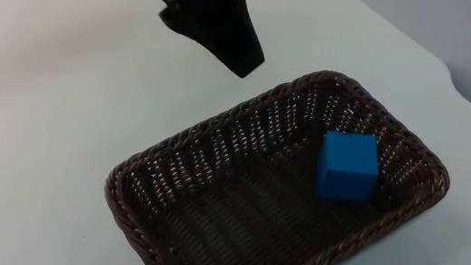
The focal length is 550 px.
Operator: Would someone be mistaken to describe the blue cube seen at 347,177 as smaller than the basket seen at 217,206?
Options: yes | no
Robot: no
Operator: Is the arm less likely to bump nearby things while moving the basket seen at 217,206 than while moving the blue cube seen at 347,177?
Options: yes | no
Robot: no
